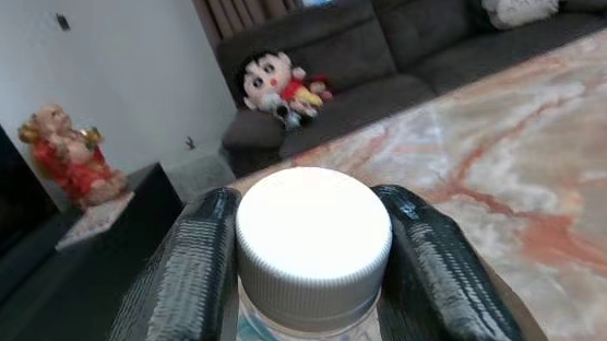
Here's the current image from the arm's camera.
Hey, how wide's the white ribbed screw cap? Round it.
1 inch.
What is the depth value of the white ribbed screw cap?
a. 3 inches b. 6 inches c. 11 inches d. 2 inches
a. 3 inches
